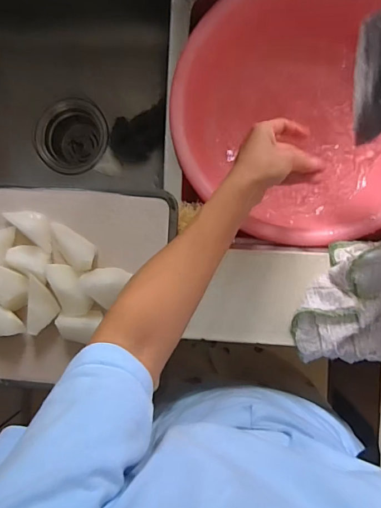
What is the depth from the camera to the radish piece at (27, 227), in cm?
52.4
